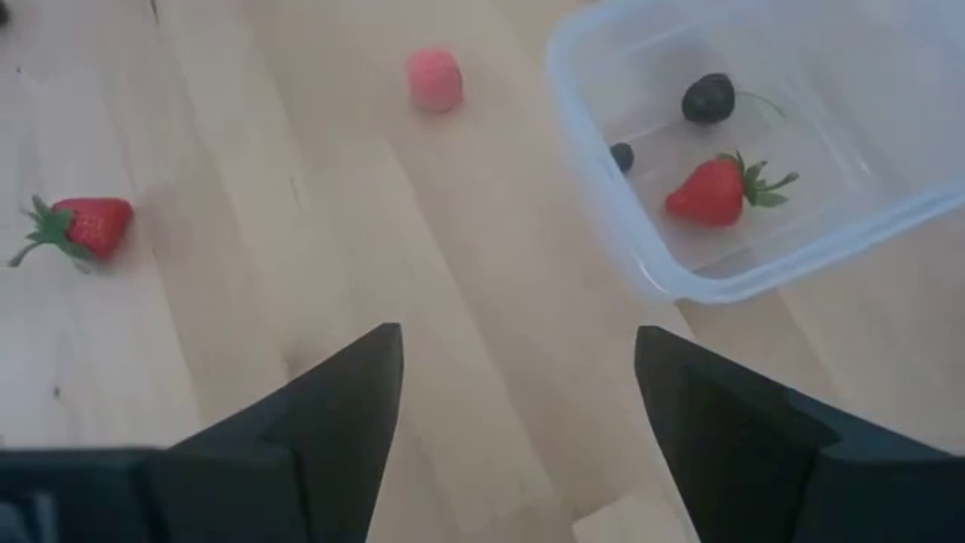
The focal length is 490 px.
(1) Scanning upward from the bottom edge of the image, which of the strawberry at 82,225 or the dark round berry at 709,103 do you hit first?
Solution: the strawberry
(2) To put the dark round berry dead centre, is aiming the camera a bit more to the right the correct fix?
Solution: yes
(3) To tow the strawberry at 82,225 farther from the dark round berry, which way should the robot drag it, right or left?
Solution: left
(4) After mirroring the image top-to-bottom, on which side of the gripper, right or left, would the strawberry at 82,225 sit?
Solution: left
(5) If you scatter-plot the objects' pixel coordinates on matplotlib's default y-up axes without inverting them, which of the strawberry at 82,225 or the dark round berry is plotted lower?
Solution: the dark round berry
